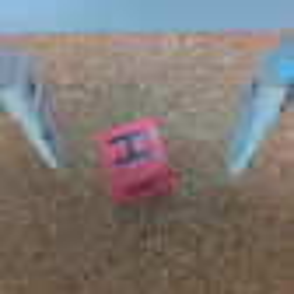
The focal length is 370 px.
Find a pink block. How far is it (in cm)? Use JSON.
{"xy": [134, 162], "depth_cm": 20.0}
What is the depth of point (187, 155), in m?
0.239
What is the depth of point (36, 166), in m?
0.246
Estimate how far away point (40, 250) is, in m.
0.224
